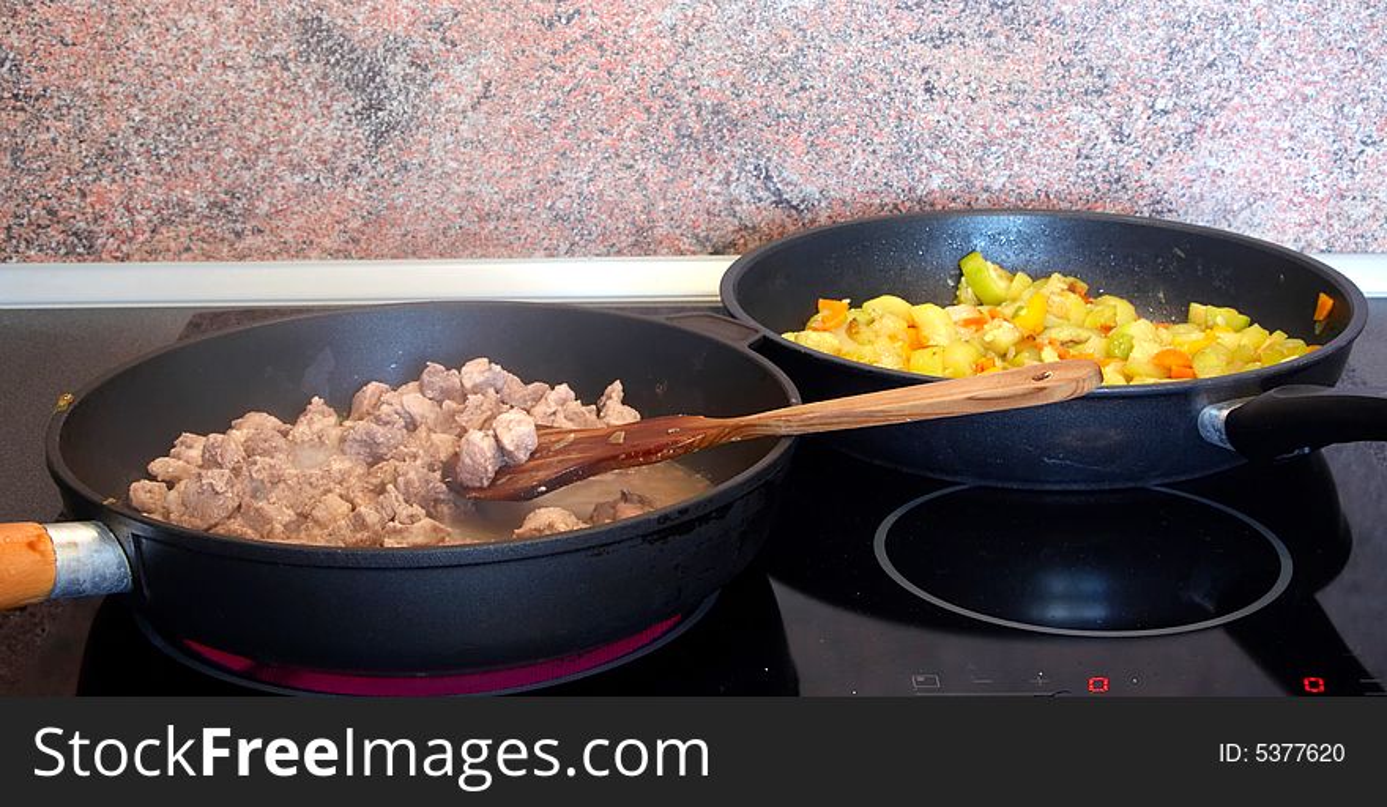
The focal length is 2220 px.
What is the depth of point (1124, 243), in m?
1.15
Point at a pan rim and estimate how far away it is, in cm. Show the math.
Location: (416, 552)
Edges: (63, 483), (788, 451)
Size in pixels = √((788 − 63)² + (483 − 451)²) = 726 px
Physical size ≈ 25.1 cm
Depth = focal length × physical size / size in pixels = 2220 × 25.1 / 726 = 76.8 cm
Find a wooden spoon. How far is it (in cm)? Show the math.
Location: (785, 421)
Edges: (449, 478), (1102, 374)
Size in pixels = √((1102 − 449)² + (478 − 374)²) = 661 px
Physical size ≈ 26.4 cm
Depth = focal length × physical size / size in pixels = 2220 × 26.4 / 661 = 88.7 cm
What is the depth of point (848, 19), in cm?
115.4
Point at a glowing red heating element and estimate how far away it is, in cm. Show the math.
Location: (429, 681)
Edges: (188, 648), (680, 620)
Size in pixels = √((680 − 188)² + (648 − 620)²) = 493 px
Physical size ≈ 18.3 cm
Depth = focal length × physical size / size in pixels = 2220 × 18.3 / 493 = 82.4 cm
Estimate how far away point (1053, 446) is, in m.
0.94
